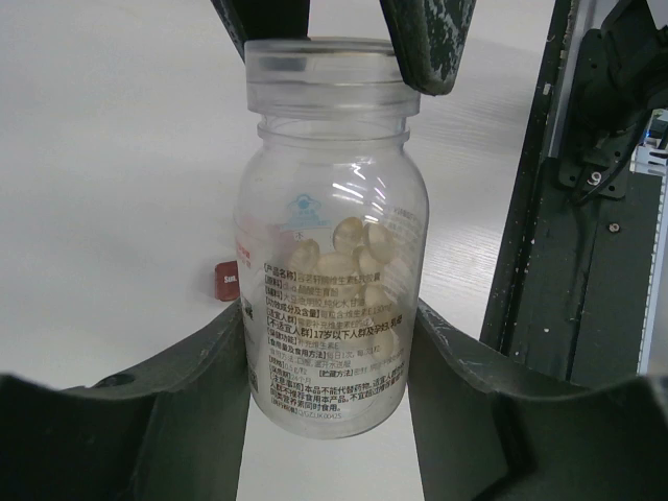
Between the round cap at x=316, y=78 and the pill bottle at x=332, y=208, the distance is 3cm.
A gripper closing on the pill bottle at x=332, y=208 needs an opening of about 5cm.
